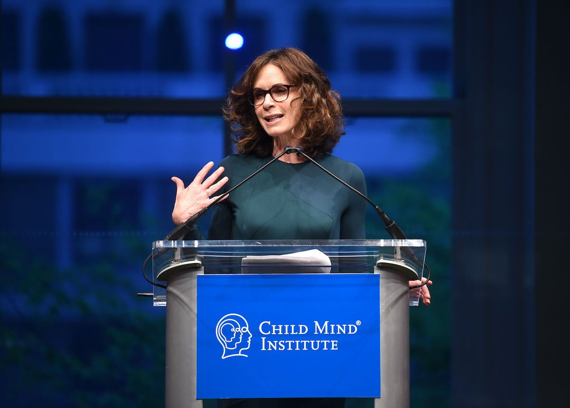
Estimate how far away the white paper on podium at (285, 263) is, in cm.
898.9
